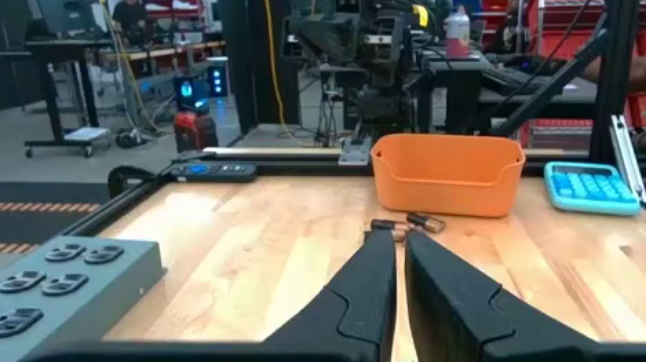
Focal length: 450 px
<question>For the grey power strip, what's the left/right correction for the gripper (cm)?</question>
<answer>left: 23.5</answer>
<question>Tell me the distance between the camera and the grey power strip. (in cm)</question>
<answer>34.8</answer>
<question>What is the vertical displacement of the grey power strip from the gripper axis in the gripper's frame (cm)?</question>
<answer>down: 16.8</answer>
